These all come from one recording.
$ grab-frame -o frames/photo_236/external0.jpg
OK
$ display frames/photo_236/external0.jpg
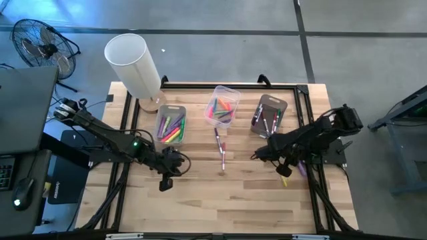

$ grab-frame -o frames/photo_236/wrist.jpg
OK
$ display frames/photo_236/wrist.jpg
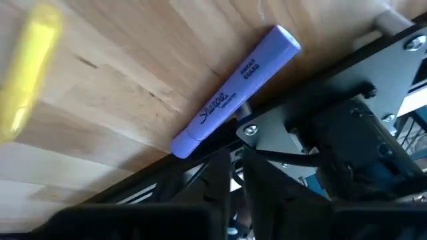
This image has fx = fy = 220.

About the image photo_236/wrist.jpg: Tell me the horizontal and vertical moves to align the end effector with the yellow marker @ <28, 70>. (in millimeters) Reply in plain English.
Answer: Slide 94 mm left and 43 mm up.
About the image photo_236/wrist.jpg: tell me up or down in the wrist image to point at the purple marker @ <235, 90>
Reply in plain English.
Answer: Nudge it up.
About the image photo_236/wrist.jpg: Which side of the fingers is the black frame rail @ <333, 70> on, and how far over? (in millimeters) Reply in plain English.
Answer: 63 mm right.
